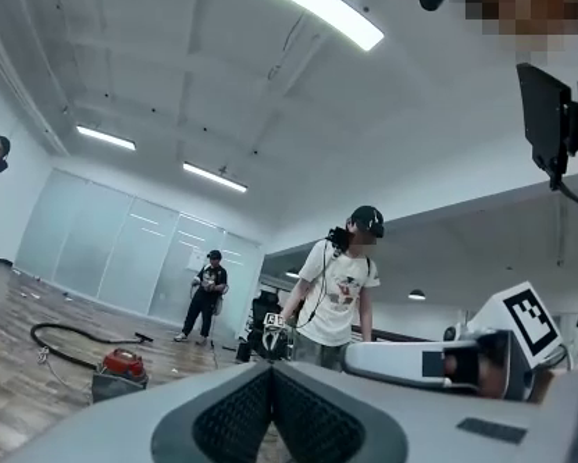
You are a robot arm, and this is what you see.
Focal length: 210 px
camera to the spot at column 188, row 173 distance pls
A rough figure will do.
464 centimeters.
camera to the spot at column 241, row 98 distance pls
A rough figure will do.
309 centimeters.
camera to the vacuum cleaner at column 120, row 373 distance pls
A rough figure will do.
79 centimeters.
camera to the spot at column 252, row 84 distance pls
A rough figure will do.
284 centimeters.
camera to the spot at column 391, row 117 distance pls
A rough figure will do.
282 centimeters.
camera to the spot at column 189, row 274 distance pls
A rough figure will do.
423 centimeters.
